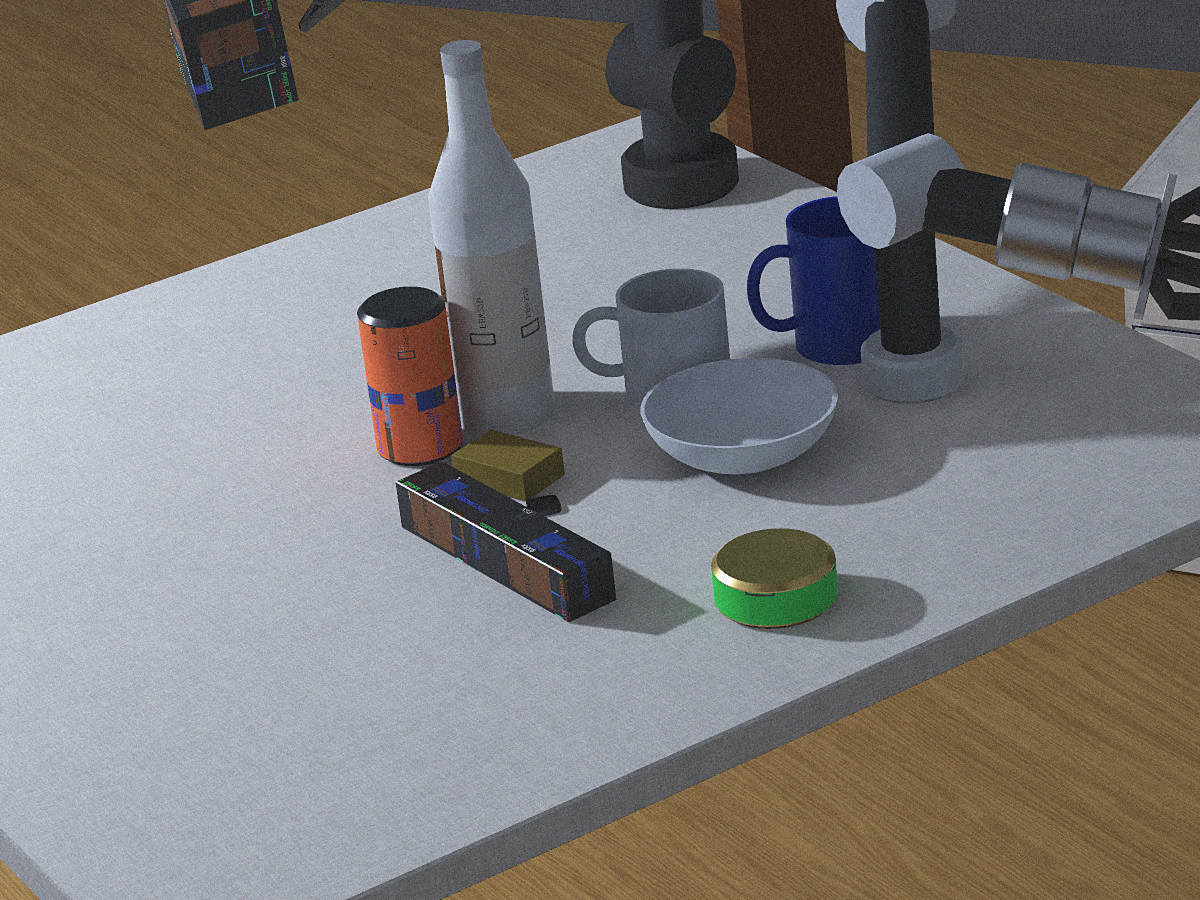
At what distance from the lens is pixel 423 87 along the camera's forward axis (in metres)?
5.841

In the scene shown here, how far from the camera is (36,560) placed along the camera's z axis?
256.6 cm

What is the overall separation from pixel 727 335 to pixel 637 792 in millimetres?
546

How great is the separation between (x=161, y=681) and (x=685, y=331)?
0.506 m

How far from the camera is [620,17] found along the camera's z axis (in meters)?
6.015

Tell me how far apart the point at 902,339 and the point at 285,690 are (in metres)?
0.573

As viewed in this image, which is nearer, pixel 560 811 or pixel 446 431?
pixel 560 811

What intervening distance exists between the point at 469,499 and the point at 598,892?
4.211 ft

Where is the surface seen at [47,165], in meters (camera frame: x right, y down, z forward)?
(-0.897, -0.462, 5.698)

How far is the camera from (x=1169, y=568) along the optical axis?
244.5 cm

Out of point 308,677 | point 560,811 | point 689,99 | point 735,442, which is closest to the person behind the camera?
point 560,811

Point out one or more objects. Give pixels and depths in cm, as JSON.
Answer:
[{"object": "mug", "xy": [823, 285], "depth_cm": 269.2}, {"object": "box", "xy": [506, 541], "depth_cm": 243.8}]

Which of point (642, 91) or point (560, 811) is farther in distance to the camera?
point (642, 91)

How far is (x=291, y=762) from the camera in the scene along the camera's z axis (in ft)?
7.489

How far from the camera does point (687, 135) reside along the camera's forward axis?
301.0cm

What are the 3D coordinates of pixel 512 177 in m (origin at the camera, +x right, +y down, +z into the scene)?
(-0.065, -0.202, 2.596)

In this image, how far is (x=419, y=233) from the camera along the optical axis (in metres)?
3.029

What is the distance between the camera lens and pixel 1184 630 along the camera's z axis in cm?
405.7
